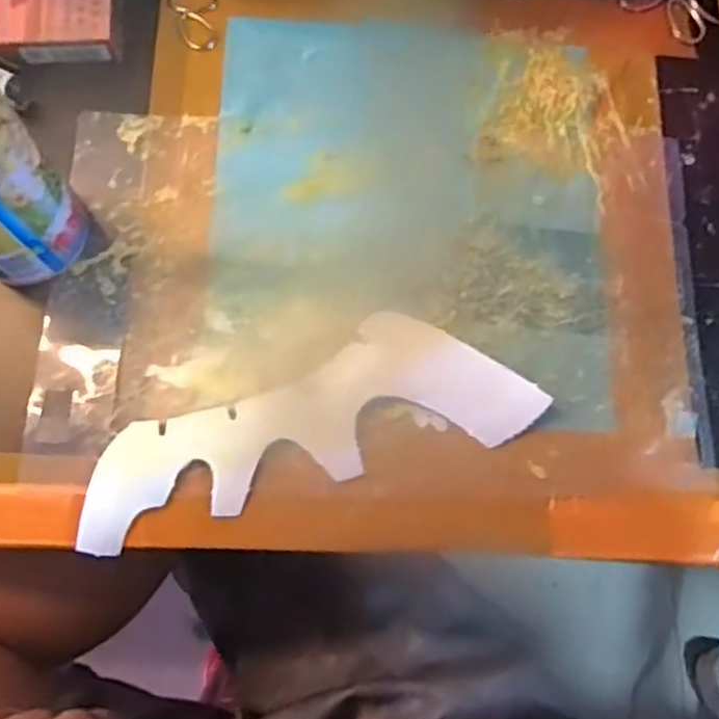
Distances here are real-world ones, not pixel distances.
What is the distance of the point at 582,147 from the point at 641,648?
86.5cm

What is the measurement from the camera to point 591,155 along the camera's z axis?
423 mm

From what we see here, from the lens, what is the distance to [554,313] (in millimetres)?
397

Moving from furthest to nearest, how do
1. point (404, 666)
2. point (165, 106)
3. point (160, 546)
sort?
point (404, 666), point (165, 106), point (160, 546)

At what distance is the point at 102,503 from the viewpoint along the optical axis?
36.6cm

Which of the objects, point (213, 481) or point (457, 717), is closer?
point (213, 481)

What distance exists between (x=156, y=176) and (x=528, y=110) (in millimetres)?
223

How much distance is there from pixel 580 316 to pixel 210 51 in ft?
0.893

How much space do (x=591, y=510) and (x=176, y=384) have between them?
0.224 meters

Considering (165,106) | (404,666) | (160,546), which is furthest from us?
(404,666)

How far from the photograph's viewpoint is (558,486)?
0.376 meters

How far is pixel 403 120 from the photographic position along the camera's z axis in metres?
0.423

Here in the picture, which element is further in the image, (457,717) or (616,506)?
(457,717)

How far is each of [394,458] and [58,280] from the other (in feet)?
0.680

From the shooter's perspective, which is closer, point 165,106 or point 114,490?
point 114,490

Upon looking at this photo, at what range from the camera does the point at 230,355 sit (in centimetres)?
39.0

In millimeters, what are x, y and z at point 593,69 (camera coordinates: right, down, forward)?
(144, -179, 440)

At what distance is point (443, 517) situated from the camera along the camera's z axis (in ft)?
1.231

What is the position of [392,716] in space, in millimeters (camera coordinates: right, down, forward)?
(21, 229, 479)

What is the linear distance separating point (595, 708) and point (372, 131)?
3.077ft

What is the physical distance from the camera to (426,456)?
379mm

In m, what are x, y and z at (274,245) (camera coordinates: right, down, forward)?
(-0.047, -0.064, 0.405)

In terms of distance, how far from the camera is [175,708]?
1.688ft
